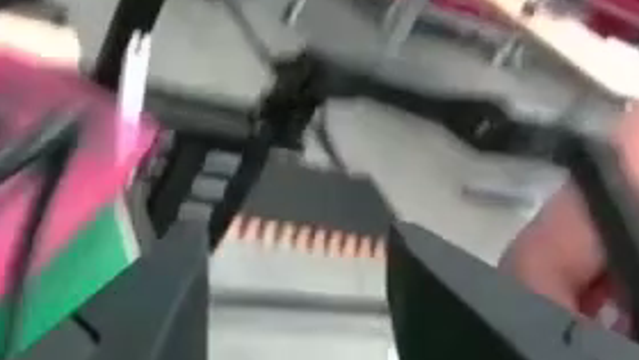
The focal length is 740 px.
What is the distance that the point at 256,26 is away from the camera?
3777mm

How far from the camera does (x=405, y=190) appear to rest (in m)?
2.96

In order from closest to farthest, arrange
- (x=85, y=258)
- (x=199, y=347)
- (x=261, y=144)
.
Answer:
(x=199, y=347) → (x=85, y=258) → (x=261, y=144)

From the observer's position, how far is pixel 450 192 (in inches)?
124.23

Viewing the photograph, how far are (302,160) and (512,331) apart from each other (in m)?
2.62

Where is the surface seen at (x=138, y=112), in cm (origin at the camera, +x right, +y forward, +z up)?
(-18.0, 71.4, 6.7)

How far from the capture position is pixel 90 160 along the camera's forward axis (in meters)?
0.71

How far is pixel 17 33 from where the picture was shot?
2.747ft

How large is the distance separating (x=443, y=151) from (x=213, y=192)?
266.7cm

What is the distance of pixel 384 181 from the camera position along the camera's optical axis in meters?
2.95

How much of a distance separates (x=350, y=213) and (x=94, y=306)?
2478 millimetres

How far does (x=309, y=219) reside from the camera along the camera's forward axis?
238.7 centimetres

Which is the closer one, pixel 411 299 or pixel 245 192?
pixel 411 299

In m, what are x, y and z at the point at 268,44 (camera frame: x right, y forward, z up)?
(-0.263, 3.649, 0.678)

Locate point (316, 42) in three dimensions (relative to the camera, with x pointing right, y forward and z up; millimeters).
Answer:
(-27, 3868, 726)

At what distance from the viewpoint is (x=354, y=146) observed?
3.07m

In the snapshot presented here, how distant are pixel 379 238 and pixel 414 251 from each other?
241.3 cm

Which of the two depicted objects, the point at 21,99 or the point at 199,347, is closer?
the point at 199,347

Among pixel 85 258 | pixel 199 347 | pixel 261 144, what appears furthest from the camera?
pixel 261 144

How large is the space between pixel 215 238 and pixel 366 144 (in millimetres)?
2201

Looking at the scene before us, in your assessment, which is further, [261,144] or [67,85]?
[261,144]

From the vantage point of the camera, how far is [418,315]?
9.5 centimetres

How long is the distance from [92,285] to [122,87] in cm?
24.8
